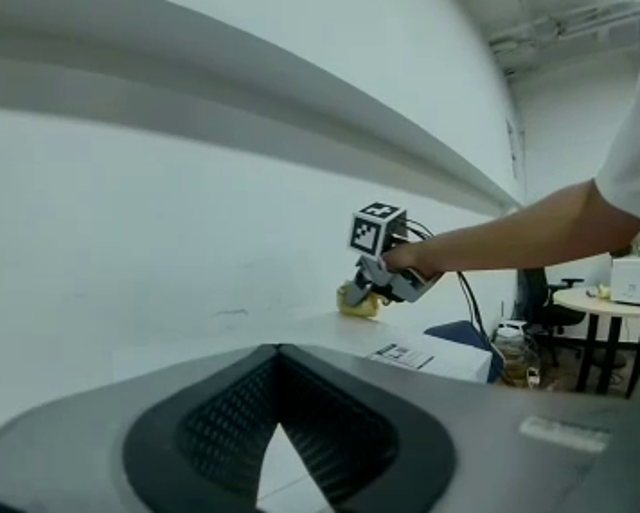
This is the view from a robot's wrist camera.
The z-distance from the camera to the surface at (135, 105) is 15 inches.
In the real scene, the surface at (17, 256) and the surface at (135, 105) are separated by 13 inches, point to point.
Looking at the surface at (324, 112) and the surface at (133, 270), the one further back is the surface at (324, 112).
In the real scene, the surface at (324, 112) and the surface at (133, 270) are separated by 24 inches, point to point.
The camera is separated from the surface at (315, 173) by 27 inches.
